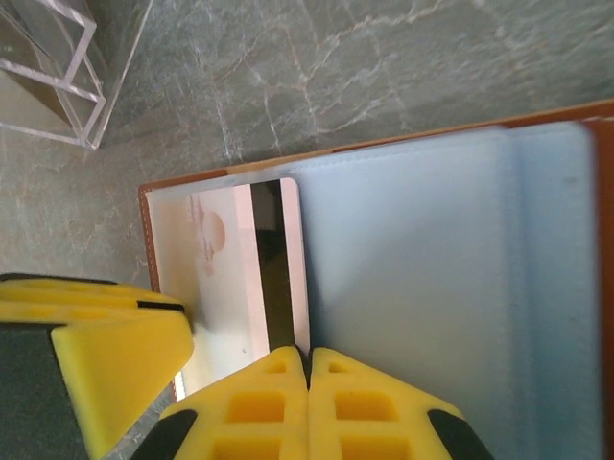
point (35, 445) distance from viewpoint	8.8 cm.
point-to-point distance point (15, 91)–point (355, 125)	13.5 cm.
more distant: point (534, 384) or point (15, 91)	Point (15, 91).
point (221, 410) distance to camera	6.4 cm.
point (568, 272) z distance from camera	6.2 cm.
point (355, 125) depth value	8.8 cm.
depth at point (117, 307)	12.5 cm.
